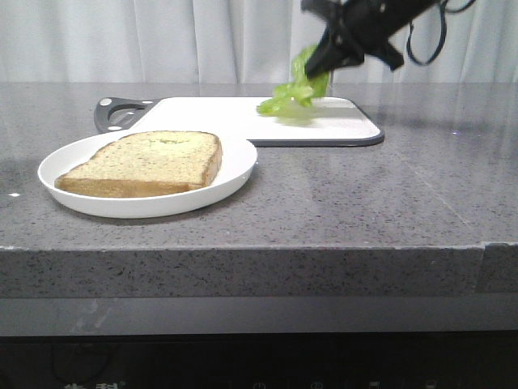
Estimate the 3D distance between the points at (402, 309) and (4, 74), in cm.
91.0
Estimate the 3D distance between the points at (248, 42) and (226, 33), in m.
0.047
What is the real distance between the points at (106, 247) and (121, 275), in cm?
2.2
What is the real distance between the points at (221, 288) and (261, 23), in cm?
66.9
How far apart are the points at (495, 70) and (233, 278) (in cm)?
85.6
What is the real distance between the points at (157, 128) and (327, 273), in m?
0.262
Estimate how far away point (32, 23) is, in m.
0.807
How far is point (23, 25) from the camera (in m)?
0.809
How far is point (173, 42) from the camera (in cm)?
81.2
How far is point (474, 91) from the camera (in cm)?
84.8
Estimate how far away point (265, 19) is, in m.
0.803
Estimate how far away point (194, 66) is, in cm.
83.2
